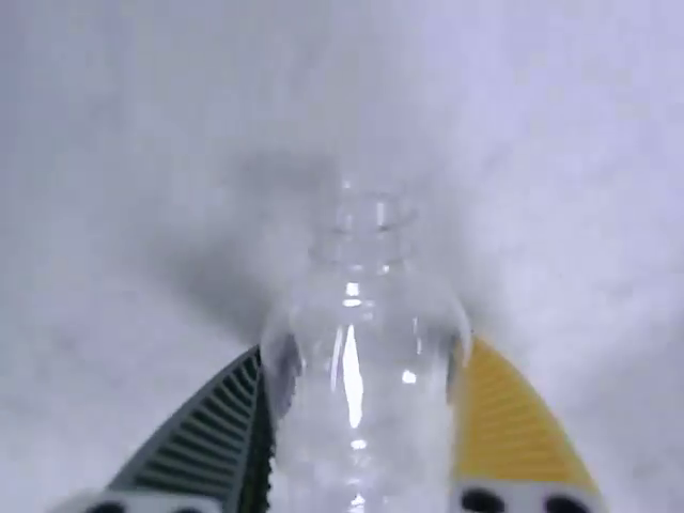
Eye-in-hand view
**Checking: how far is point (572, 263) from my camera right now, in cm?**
12.2 centimeters.

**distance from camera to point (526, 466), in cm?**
8.2 centimeters.

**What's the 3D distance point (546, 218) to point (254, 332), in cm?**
7.7 centimeters.

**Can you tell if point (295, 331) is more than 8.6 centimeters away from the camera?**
Yep.

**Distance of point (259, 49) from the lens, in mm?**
99 millimeters.

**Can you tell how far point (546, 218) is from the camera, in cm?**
11.7 centimeters.

